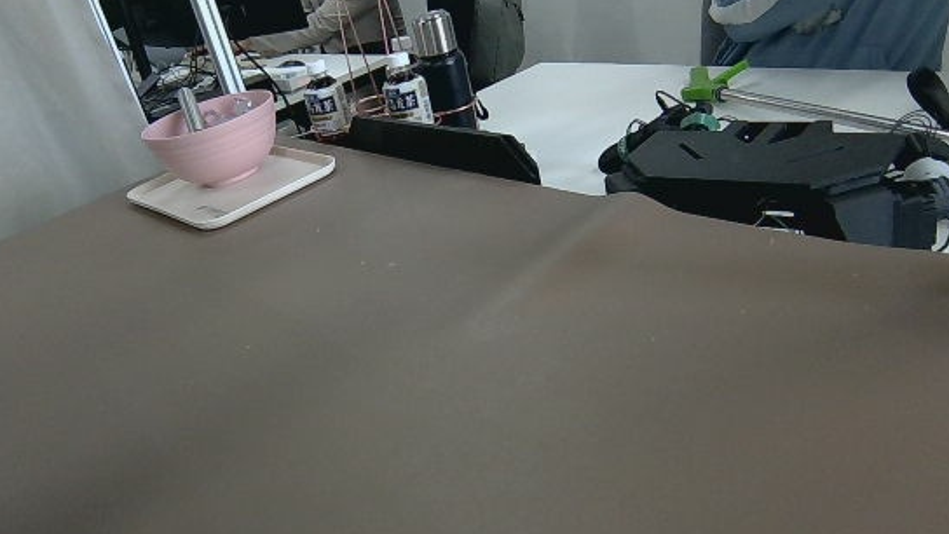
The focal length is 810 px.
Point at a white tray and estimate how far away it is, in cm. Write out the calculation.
Pixel: (204, 208)
Opposite edges: (152, 210), (333, 164)
Span in pixels = √((333 − 152)² + (210 − 164)²) = 187 px
True span ≈ 26.6 cm
Depth = focal length × true span / span in pixels = 810 × 26.6 / 187 = 115.2 cm
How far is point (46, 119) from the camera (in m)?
1.802
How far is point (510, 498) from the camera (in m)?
0.481
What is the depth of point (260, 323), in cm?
76.7
